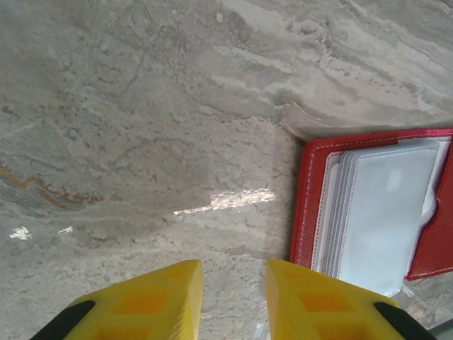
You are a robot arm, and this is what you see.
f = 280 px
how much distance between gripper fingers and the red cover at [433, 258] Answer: ~17 cm
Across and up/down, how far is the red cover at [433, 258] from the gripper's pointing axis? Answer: right: 14 cm; down: 6 cm
